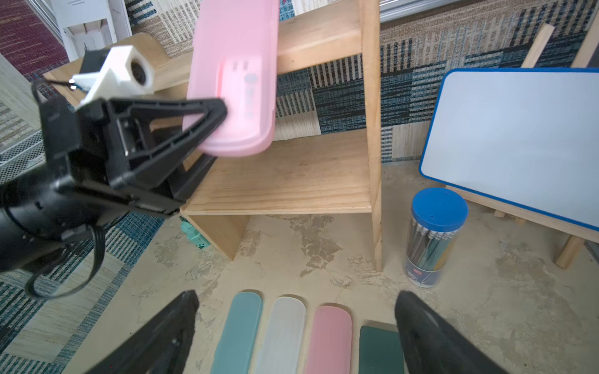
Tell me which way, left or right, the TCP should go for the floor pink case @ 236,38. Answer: left
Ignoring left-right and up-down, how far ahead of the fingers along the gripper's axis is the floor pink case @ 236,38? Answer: 16.8 centimeters
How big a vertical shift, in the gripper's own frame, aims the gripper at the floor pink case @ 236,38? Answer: up 11.5 centimeters
